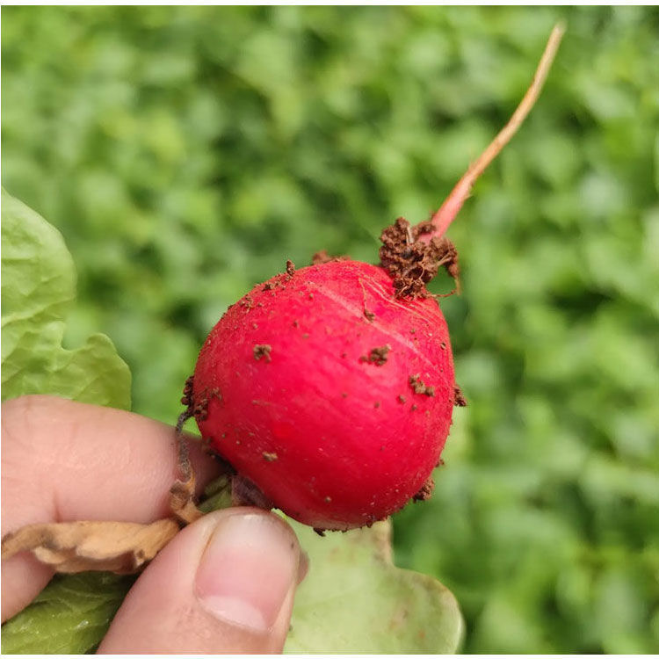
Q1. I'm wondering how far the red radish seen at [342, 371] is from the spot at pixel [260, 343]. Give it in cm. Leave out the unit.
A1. 1.1

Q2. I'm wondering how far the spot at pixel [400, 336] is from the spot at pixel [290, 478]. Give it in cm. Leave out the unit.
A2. 2.2

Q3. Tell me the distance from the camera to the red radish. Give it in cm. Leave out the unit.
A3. 14.8

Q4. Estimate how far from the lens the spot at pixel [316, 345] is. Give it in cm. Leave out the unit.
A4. 14.9

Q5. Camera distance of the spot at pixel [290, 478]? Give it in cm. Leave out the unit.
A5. 15.3

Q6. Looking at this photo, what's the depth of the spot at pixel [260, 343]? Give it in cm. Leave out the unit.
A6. 15.1

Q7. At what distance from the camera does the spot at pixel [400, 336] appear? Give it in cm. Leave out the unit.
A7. 15.2

